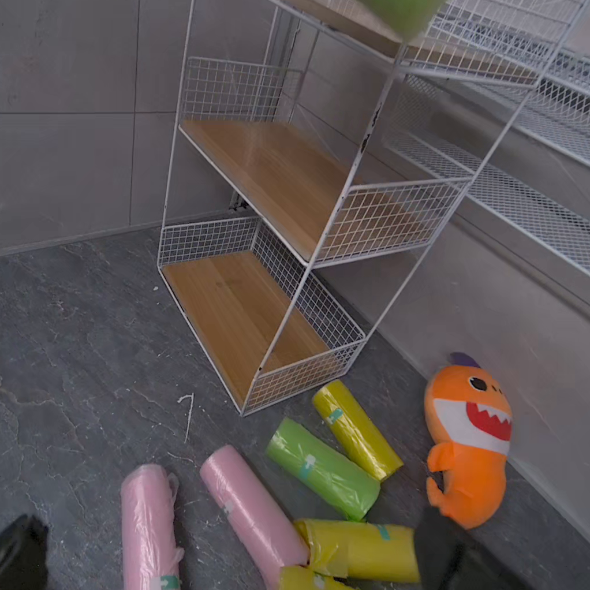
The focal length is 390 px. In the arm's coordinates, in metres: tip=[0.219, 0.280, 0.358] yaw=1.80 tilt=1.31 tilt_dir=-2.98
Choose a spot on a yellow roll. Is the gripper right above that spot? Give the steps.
Yellow roll: pixel (366, 447)
Spot straight below the gripper: below the picture
Offset right in the picture ~ 0.236 m
Offset up in the picture ~ 0.219 m
Picture right, in the arm's axes = (cos(yaw), sin(yaw)) = (cos(1.80), sin(1.80)) = (-0.227, 0.974)
Picture up, in the arm's axes = (-sin(yaw), cos(yaw)) = (-0.974, -0.227)
Move = offset right * picture right + offset up * picture up = 0.236 * (-0.227, 0.974) + 0.219 * (-0.974, -0.227) = (-0.267, 0.180) m
New position = tip + move = (0.219, 0.280) + (-0.267, 0.180) = (-0.048, 0.460) m
Distance to move = sqrt((-0.267)**2 + 0.180**2) = 0.322 m
Lined up (within 0.02 m)? 0.322 >= 0.02, so no
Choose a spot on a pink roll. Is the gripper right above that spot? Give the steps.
Pink roll: pixel (262, 527)
Spot straight below the gripper: below the picture
Offset right in the picture ~ 0.096 m
Offset up in the picture ~ 0.118 m
Picture right, in the arm's axes = (cos(yaw), sin(yaw)) = (cos(1.80), sin(1.80)) = (-0.227, 0.974)
Picture up, in the arm's axes = (-sin(yaw), cos(yaw)) = (-0.974, -0.227)
Move = offset right * picture right + offset up * picture up = 0.096 * (-0.227, 0.974) + 0.118 * (-0.974, -0.227) = (-0.137, 0.067) m
New position = tip + move = (0.219, 0.280) + (-0.137, 0.067) = (0.082, 0.347) m
Distance to move = sqrt((-0.137)**2 + 0.067**2) = 0.153 m
Lined up (within 0.02 m)? 0.153 >= 0.02, so no
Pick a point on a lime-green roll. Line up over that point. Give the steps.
Lime-green roll: pixel (297, 450)
Spot straight below the gripper: below the picture
Offset right in the picture ~ 0.140 m
Offset up in the picture ~ 0.201 m
Picture right, in the arm's axes = (cos(yaw), sin(yaw)) = (cos(1.80), sin(1.80)) = (-0.227, 0.974)
Picture up, in the arm's axes = (-sin(yaw), cos(yaw)) = (-0.974, -0.227)
Move = offset right * picture right + offset up * picture up = 0.140 * (-0.227, 0.974) + 0.201 * (-0.974, -0.227) = (-0.228, 0.091) m
New position = tip + move = (0.219, 0.280) + (-0.228, 0.091) = (-0.009, 0.371) m
Distance to move = sqrt((-0.228)**2 + 0.091**2) = 0.245 m
Already lined up (within 0.02 m)? 0.245 >= 0.02, so no
